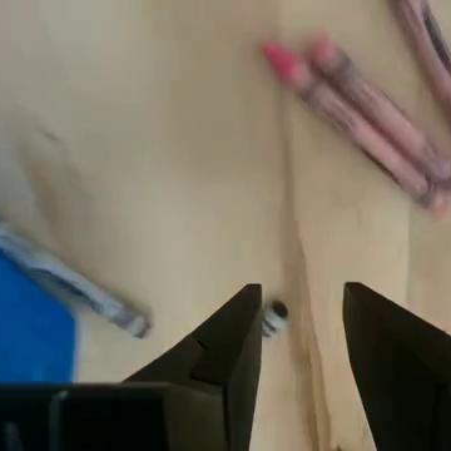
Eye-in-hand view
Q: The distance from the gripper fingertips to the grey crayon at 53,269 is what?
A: 102 millimeters in a straight line.
